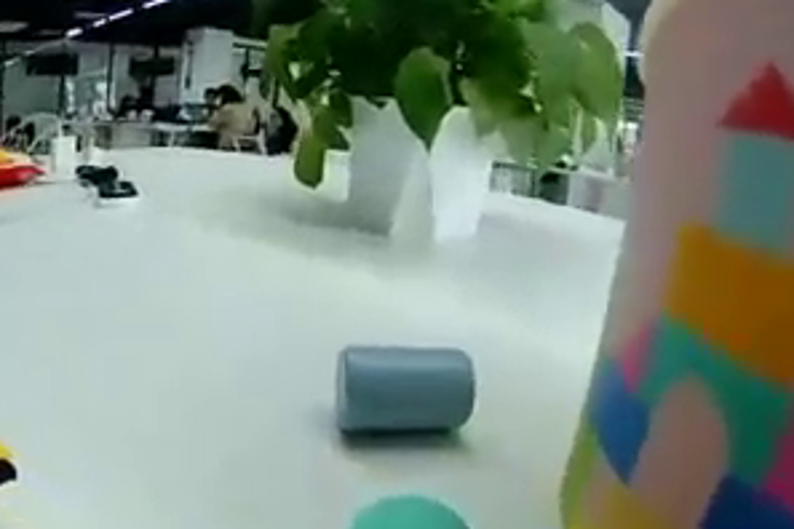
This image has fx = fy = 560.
After applying np.flipud to the image, which would appear lower, the plant or the small grey-blue cylinder located at (x=391, y=391)?
(A) the plant (B) the small grey-blue cylinder
A
Suppose a radar at the camera lens pinged once. Would the echo off the small grey-blue cylinder located at (x=391, y=391) arrive before the echo off the plant?
(A) yes (B) no
A
Suppose a radar at the camera lens pinged once. Would the echo off the plant arrive after the echo off the small grey-blue cylinder located at (x=391, y=391)?
(A) no (B) yes
B
